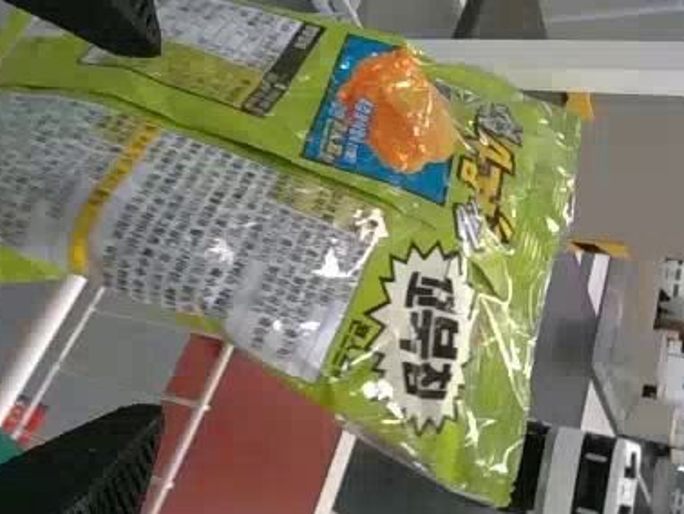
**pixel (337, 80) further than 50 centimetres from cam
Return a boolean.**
False

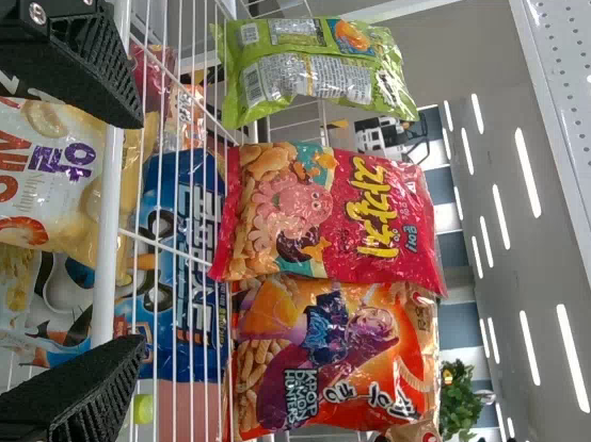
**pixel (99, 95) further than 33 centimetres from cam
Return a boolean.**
False

